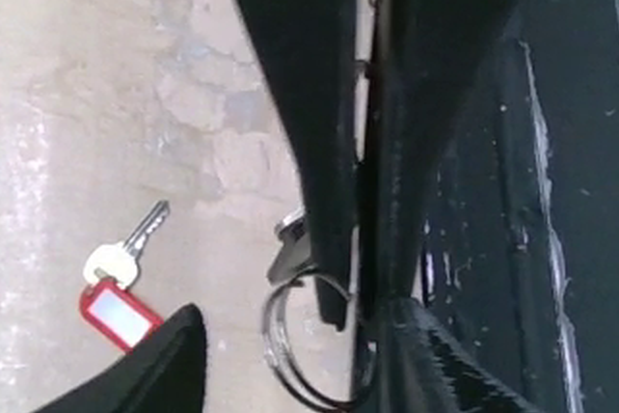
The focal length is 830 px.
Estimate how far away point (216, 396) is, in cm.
38.5
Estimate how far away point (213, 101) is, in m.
0.439
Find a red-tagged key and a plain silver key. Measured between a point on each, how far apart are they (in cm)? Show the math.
Red-tagged key: pixel (114, 313), depth ≈ 39.8 cm
Plain silver key: pixel (114, 257), depth ≈ 41.0 cm
Difference in the image plane ≈ 2.6 cm
Depth difference = 41.0 − 39.8 = 1.2 cm
Total distance = √(difference in the image plane² + depth difference²) = √(2.6² + 1.2²) = 2.9 cm
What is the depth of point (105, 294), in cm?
40.1
